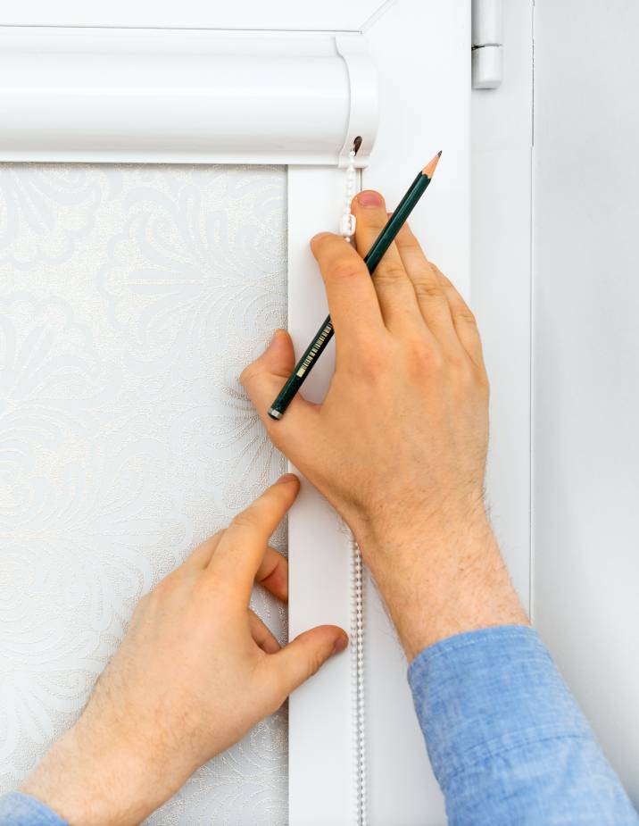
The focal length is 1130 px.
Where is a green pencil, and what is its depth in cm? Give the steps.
Pixel: (370, 266)
Opposite edges: (271, 416), (440, 151)
Size in pixels = sqrt((440 - 271)^2 + (416 - 151)^2) = 314 px
Real size ≈ 16.7 cm
Distance = focal length * real size / size in pixels = 1130 * 16.7 / 314 = 60.1 cm
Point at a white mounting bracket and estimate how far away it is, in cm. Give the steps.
Pixel: (360, 97)
Opposite edges: (358, 33), (361, 165)
Size in pixels = sqrt((361 - 358)^2 + (165 - 33)^2) = 132 px
Real size ≈ 7.0 cm
Distance = focal length * real size / size in pixels = 1130 * 7.0 / 132 = 59.9 cm
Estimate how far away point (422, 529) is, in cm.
58.1
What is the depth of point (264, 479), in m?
0.640
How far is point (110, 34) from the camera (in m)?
0.615
